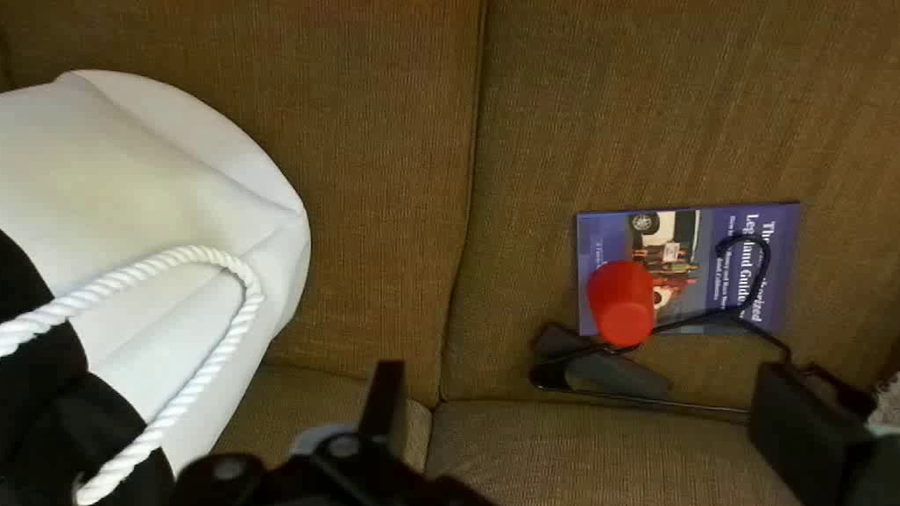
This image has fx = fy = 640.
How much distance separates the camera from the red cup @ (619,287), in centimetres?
Around 69.0 cm.
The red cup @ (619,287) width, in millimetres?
Around 70 mm.
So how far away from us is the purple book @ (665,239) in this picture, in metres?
Around 0.708 m.
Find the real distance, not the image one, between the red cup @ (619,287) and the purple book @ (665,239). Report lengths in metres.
Around 0.080 m.
